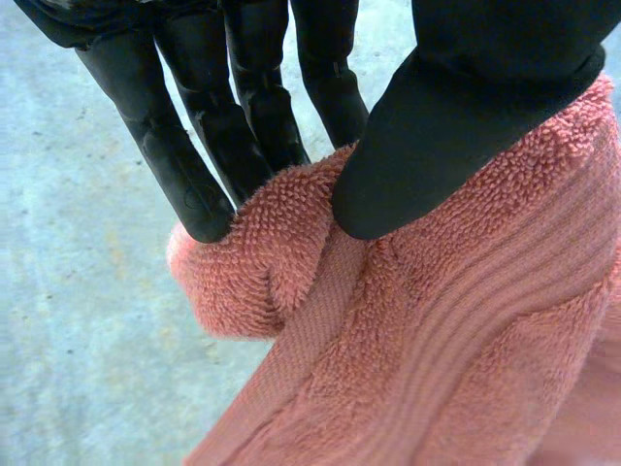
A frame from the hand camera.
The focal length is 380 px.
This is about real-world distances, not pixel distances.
direct distance the spot at pixel (78, 435)–the spot at pixel (37, 152): 46.6 centimetres
direct distance the spot at pixel (161, 396)–the spot at pixel (12, 356): 23.0 centimetres
direct distance the spot at pixel (170, 337)–the spot at pixel (45, 310): 19.8 centimetres
nearest pick (the spot at pixel (107, 425), the spot at pixel (37, 152)): the spot at pixel (107, 425)
depth to the spot at pixel (12, 356): 56.3 centimetres
